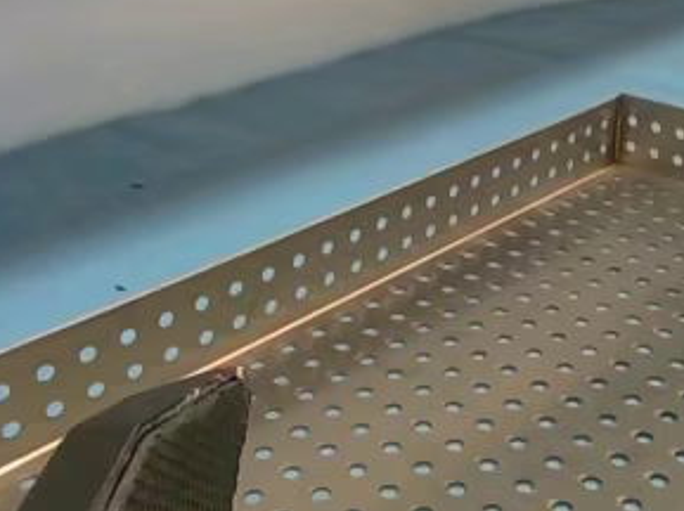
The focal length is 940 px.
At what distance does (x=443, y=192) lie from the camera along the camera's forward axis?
1.346 ft

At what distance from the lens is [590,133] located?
470mm

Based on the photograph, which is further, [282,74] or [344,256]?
[282,74]

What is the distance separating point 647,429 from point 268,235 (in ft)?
0.692

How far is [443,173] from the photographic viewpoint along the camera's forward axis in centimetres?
40.5

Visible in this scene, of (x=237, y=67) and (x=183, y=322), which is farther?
(x=237, y=67)

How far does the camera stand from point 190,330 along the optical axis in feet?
1.149

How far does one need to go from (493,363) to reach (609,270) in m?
0.085

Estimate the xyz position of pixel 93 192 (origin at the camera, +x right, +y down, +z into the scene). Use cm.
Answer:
(-12.5, -3.2, 49.7)

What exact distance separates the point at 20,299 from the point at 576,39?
1.527ft

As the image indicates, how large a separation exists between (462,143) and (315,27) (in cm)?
18.1

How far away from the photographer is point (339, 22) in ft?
2.201

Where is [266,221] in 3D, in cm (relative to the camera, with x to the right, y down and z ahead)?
(-3.5, -1.6, 46.1)

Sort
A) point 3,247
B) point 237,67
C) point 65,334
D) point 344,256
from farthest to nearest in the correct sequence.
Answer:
point 237,67 → point 3,247 → point 344,256 → point 65,334

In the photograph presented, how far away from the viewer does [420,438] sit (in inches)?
12.09

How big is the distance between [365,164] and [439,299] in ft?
0.498

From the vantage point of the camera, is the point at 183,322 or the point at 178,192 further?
the point at 178,192

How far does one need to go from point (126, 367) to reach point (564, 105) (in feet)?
1.141

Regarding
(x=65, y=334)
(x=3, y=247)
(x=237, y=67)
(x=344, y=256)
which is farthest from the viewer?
(x=237, y=67)

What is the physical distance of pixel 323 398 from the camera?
1.088ft

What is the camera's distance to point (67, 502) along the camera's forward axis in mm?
75

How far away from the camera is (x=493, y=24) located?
2.436 ft

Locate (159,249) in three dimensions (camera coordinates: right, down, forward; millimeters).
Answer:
(-81, -3, 441)
